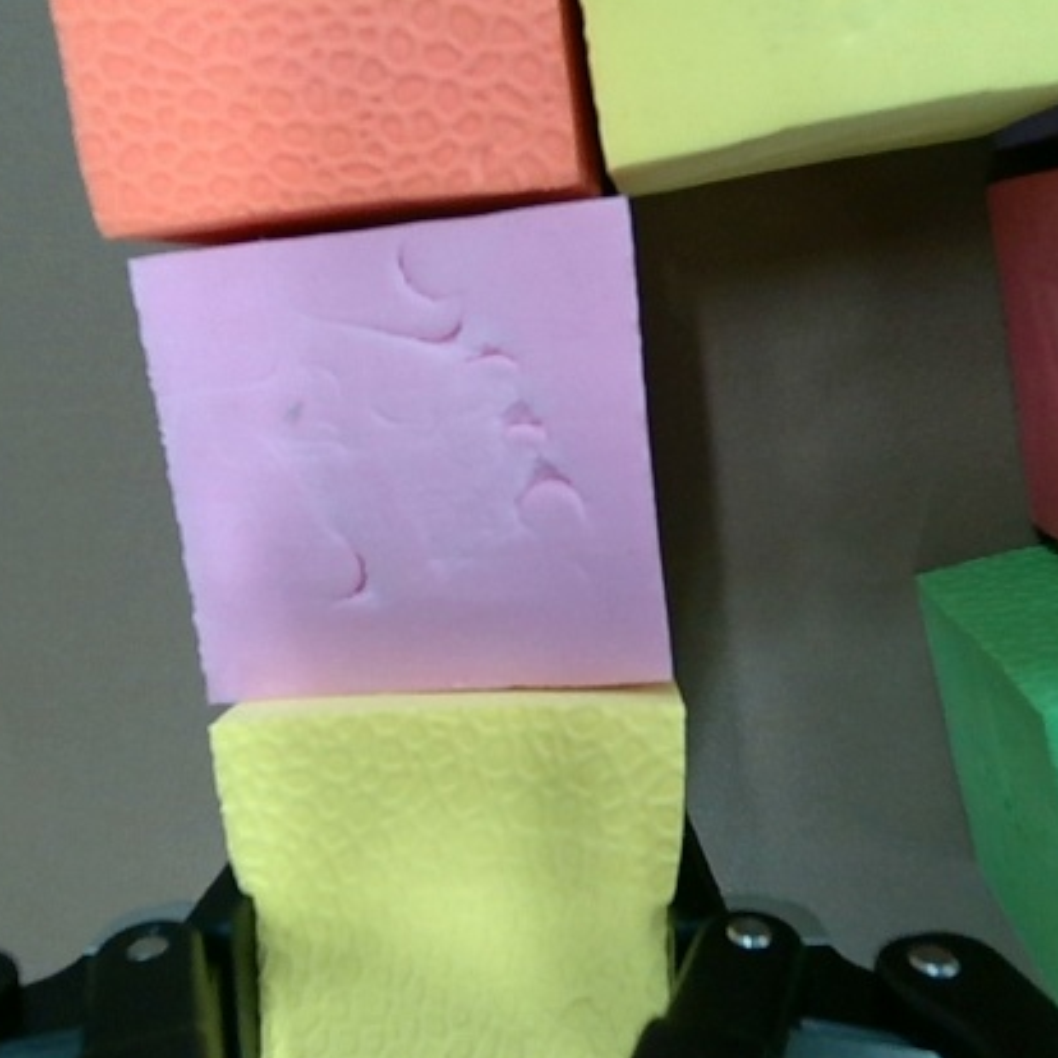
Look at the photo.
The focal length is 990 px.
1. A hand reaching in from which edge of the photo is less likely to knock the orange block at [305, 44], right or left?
right
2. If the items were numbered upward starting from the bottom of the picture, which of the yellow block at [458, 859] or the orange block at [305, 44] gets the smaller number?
the yellow block
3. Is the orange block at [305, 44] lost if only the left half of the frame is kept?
no
